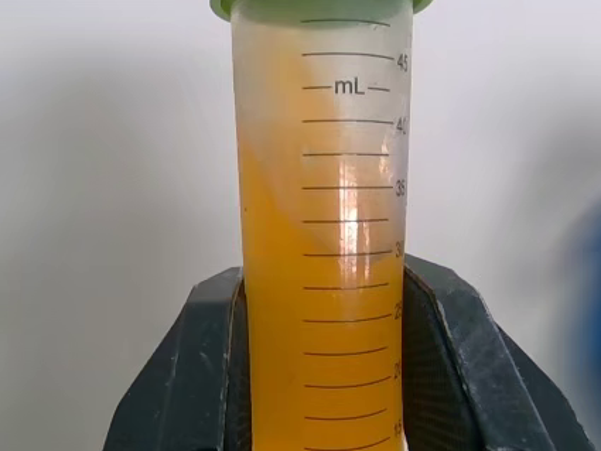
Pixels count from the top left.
Depth estimate for the green-capped tube seen at (x=325, y=243), please. (in inches) The camera is separated from the green-capped tube seen at (x=325, y=243) by 3.1 in.
Estimate the distance that separates the spot at (x=405, y=424) and the green-capped tube seen at (x=325, y=243). (in inches) Taking depth into account, the spot at (x=405, y=424) and the green-capped tube seen at (x=325, y=243) are 1.3 in apart.
Distance from camera to the spot at (x=504, y=407): does it exceed 4 in? Reply YES or NO. NO
The spot at (x=405, y=424) or the spot at (x=450, y=388): which one is farther away from the camera? Of the spot at (x=405, y=424) and the spot at (x=450, y=388), the one farther from the camera is the spot at (x=405, y=424).
what is distance between the spot at (x=450, y=388) and the spot at (x=504, y=407)
(in inches) Going straight from the spot at (x=450, y=388) to the spot at (x=504, y=407) covers 0.3 in.
Using depth, how far is the spot at (x=294, y=57) from the spot at (x=313, y=228)? (in inches) The actual distance between the spot at (x=294, y=57) and the spot at (x=313, y=228) is close to 0.9 in.
